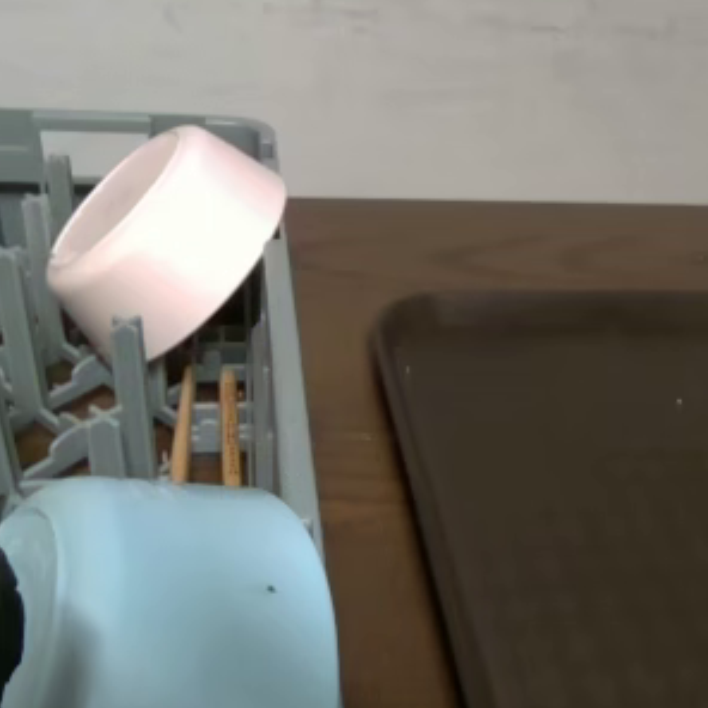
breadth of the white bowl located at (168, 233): 102 mm
